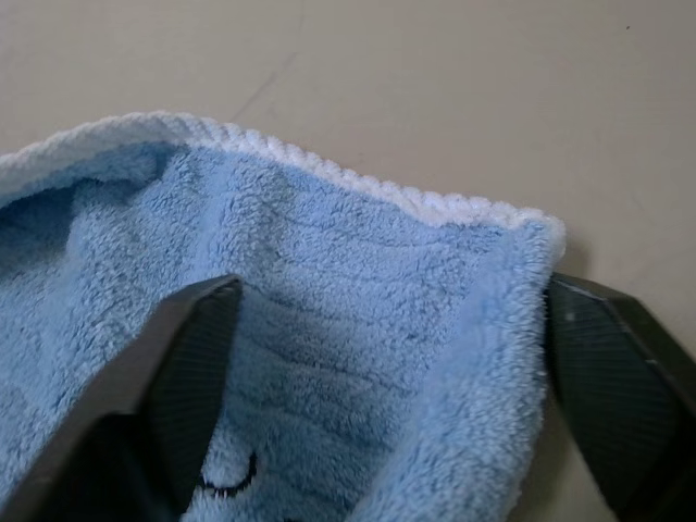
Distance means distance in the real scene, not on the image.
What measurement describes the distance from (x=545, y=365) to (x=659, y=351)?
2.0 cm

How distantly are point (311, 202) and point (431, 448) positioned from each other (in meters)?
0.066

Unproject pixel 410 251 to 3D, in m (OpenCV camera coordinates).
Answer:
(0.016, -0.002, 0.103)

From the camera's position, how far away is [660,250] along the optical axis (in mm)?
103

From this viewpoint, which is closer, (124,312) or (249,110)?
(124,312)

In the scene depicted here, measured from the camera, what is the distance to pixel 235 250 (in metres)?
0.104

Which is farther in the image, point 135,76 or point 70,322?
point 135,76

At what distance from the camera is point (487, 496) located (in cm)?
6.6

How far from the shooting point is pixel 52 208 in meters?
0.113

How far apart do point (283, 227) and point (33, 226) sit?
6.8 cm

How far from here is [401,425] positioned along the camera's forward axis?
0.087 metres

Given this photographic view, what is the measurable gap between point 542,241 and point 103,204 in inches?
4.18

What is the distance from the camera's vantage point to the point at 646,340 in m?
0.065

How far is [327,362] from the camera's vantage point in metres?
0.096

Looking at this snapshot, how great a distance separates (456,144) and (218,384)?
9.1 centimetres

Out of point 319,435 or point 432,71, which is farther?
point 432,71

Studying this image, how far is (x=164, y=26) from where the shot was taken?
16.3 centimetres

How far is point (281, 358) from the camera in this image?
0.097 metres

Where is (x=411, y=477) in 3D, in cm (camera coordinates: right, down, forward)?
(1.1, 3.5, 6.9)

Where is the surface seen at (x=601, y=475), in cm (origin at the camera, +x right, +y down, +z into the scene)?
(4.2, 3.5, 6.8)
